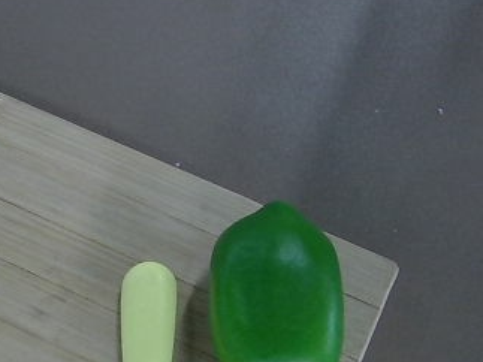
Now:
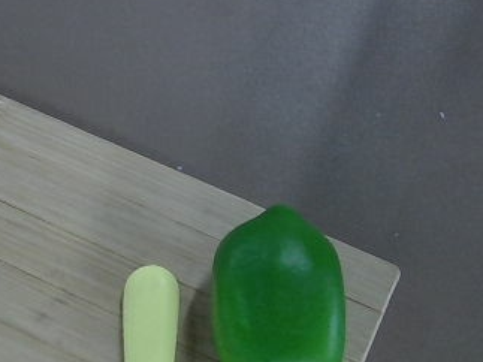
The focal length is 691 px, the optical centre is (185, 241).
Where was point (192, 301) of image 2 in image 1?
[190, 298]
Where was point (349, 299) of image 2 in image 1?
[347, 296]
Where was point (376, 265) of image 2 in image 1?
[374, 261]
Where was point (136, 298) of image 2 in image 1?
[134, 295]
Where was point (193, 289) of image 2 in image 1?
[191, 286]
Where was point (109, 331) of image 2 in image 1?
[107, 328]
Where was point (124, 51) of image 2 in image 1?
[122, 48]
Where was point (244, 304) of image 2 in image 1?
[242, 300]
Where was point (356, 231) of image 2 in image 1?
[354, 227]
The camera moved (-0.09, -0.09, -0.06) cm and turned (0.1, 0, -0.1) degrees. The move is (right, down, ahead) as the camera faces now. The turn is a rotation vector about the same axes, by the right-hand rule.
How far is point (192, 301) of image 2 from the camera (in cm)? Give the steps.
Same point in image 1: (190, 298)
Lens distortion: small
Corrected for the turn = (190, 298) rotated by (-0.1, 0, 0.1) degrees = (190, 299)
Disparity in x = 190 - 192 = -2 px, too small to triangulate
Estimated depth ≈ 27.9 cm
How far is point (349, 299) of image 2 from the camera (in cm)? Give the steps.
Same point in image 1: (347, 296)
Lens distortion: small
Corrected for the turn = (347, 296) rotated by (-0.1, 0, 0.1) degrees = (347, 297)
Disparity in x = 347 - 349 = -2 px, too small to triangulate
Estimated depth ≈ 27.7 cm
